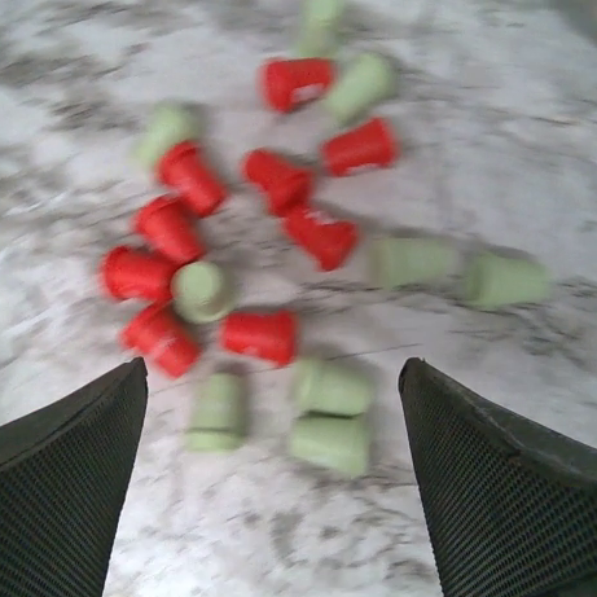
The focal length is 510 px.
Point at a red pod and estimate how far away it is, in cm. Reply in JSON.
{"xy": [363, 148], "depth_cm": 32.5}
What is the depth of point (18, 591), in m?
0.077
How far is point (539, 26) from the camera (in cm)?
37.4
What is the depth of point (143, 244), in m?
0.343
